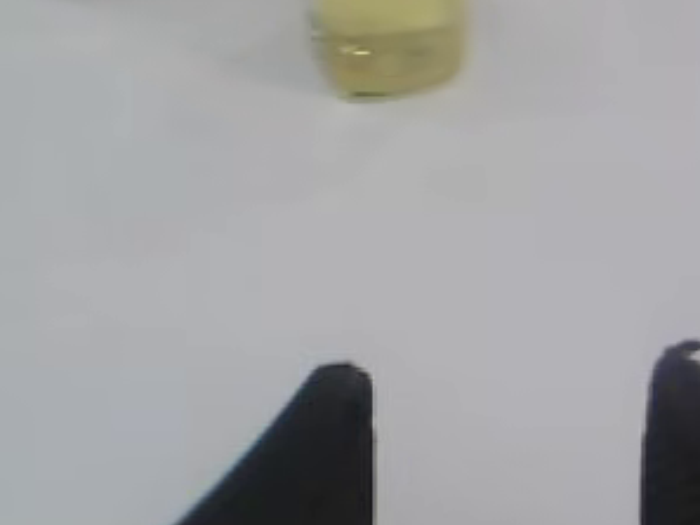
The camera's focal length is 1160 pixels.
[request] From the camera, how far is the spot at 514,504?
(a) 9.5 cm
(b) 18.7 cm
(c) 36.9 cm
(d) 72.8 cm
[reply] (c)
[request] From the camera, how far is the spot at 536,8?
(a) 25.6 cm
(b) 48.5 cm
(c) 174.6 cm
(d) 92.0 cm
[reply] (b)
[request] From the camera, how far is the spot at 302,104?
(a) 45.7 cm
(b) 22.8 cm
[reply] (a)
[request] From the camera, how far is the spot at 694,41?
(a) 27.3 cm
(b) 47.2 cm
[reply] (b)
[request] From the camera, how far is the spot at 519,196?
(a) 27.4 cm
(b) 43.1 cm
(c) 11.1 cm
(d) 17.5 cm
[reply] (b)
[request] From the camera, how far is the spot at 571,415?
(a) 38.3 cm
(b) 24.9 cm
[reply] (a)
